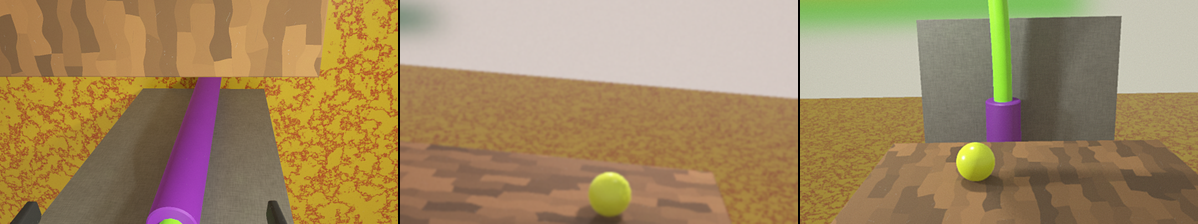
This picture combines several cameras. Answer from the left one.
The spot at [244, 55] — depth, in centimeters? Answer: 42.4
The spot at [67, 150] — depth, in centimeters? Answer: 162.2
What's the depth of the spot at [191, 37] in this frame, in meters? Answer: 0.422
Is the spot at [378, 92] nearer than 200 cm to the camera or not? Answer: Yes
